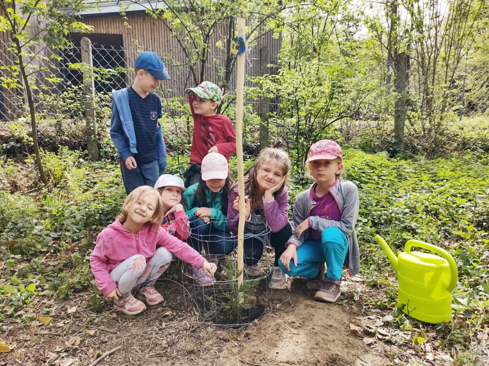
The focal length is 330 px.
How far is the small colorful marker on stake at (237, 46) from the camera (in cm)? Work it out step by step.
Endpoints: (238, 36), (238, 55)
True size: about 10.2 cm
Size in the image = 55 - 36 = 19 px
Depth = focal length * true size / size in the image = 330 * 10.2 / 19 = 177.2 cm
